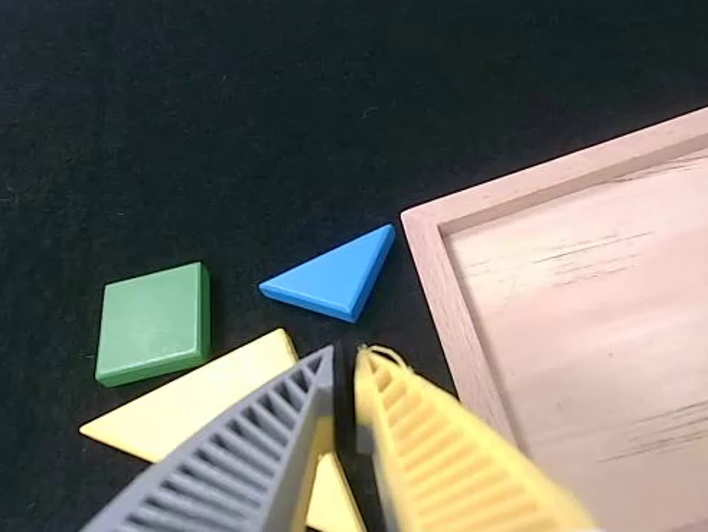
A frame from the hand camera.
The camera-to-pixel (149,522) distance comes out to 8.2 cm.
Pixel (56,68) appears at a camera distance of 29.9 cm.
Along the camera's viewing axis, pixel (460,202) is 20.7 cm out.
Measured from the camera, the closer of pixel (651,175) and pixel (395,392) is pixel (395,392).
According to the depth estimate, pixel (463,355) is 18.1 cm from the camera.
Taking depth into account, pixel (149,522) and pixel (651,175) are 17.5 cm apart.
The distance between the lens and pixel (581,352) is 17.7 cm.
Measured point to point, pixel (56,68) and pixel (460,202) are 20.3 cm apart.
